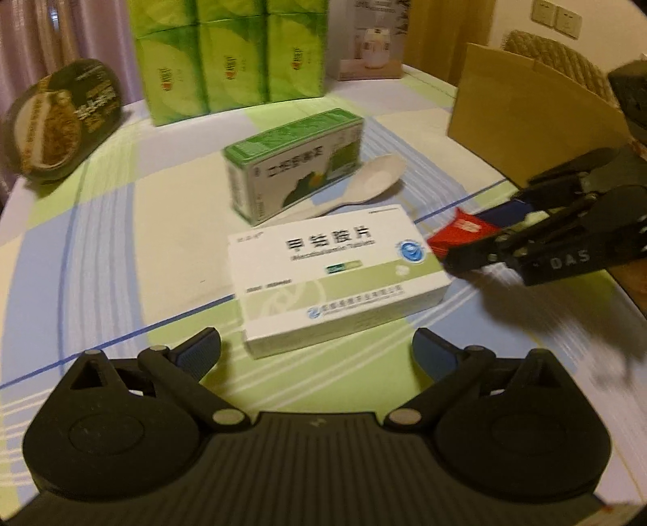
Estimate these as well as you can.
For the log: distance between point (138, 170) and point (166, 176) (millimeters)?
44mm
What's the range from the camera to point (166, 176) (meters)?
0.255m
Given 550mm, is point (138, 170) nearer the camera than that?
Yes
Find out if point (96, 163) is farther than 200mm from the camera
Yes
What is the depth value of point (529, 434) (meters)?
0.046m
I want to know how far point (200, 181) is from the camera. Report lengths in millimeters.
249mm
